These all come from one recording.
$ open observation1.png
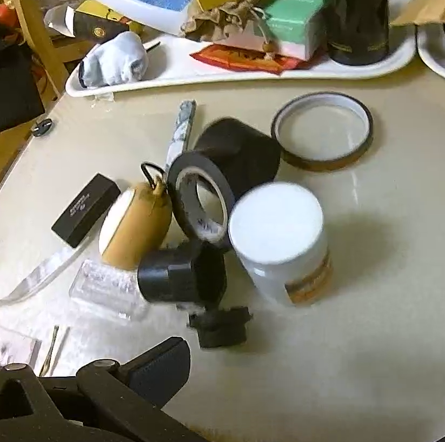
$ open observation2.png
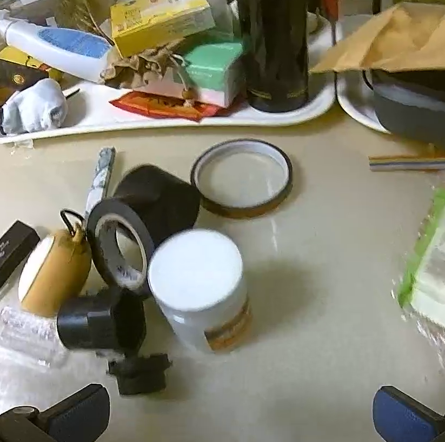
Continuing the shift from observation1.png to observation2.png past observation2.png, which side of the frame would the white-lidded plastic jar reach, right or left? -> left
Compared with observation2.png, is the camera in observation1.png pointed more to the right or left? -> left
